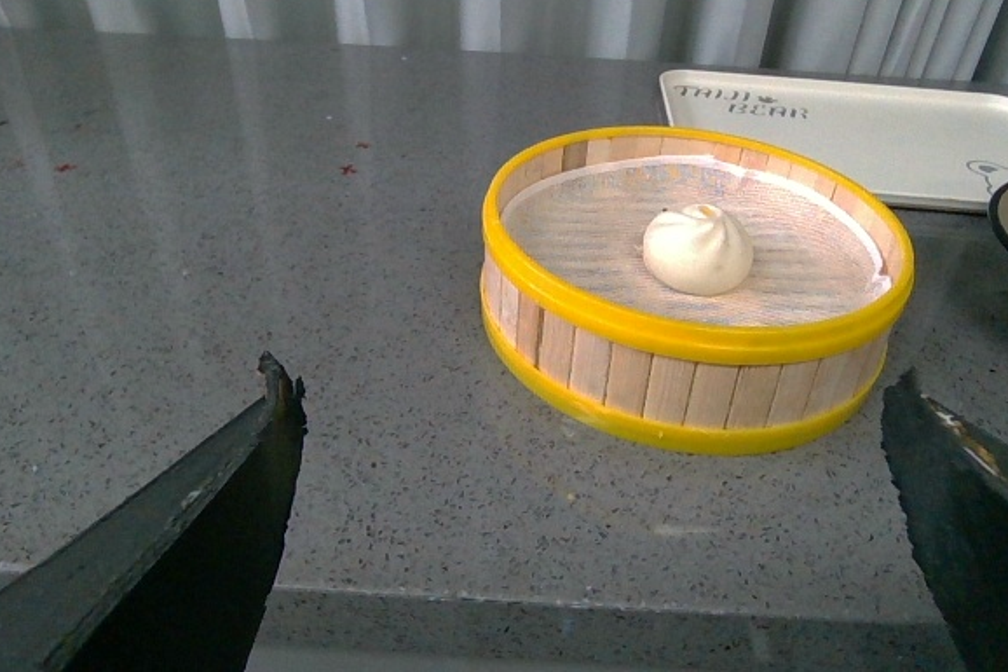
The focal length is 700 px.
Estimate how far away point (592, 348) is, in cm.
29.0
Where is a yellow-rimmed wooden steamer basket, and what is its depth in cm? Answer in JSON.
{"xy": [665, 390], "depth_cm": 28.5}
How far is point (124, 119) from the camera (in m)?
0.588
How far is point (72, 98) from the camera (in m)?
0.627
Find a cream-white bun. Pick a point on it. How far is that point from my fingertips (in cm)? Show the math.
Where the fingertips would meet: at (584, 411), depth ≈ 10.2 cm
Cream-white bun: at (700, 248), depth ≈ 34.6 cm
Forward = object depth - fingertip depth = 34.6 - 10.2 = 24.4 cm
Right of the fingertips ≈ 7.9 cm
Down from the fingertips ≈ -2.9 cm
Straight-line distance = √(forward² + right² + down²) = √(24.4² + 7.9² + (-2.9)²) = 25.8 cm
